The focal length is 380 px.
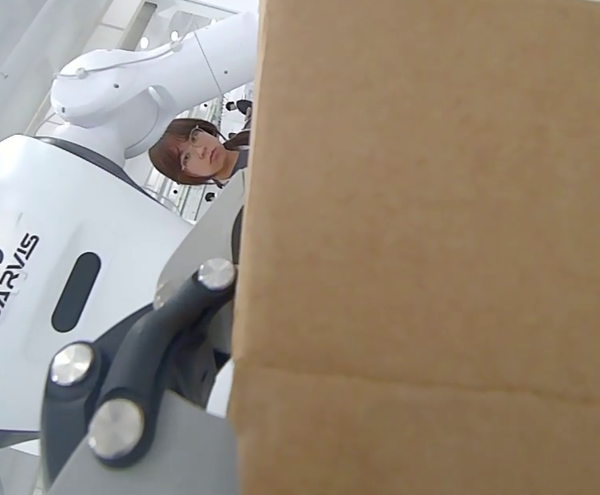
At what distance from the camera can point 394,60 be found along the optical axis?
7.0cm

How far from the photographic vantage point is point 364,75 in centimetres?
6.9

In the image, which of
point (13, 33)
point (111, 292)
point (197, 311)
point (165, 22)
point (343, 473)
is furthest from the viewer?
point (165, 22)

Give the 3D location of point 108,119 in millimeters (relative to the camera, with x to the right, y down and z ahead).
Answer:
(-244, -158, 441)

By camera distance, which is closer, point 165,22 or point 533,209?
point 533,209

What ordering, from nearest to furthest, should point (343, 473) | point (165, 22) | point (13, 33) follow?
point (343, 473) → point (13, 33) → point (165, 22)

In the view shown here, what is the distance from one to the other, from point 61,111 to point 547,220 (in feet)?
1.70

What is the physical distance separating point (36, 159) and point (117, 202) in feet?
0.30

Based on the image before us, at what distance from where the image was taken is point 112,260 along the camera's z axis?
14.08 inches

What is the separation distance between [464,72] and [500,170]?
2.1 cm

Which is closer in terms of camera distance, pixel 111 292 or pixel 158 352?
pixel 158 352

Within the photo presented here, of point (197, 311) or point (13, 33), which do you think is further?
point (13, 33)

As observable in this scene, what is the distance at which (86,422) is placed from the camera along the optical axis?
2.60 inches

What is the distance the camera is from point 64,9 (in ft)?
12.98

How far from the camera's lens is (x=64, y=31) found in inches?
159.03

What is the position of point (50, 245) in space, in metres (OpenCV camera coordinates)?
(-0.217, 0.000, 0.318)

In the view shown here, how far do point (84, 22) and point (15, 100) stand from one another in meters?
1.43

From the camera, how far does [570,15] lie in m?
0.07

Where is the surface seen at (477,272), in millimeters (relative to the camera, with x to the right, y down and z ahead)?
(27, 4, 62)

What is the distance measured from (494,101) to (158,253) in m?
0.37

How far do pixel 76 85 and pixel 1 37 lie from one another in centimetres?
486.1

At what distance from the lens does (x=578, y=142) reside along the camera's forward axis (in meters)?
0.07

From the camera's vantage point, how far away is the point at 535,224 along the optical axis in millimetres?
64
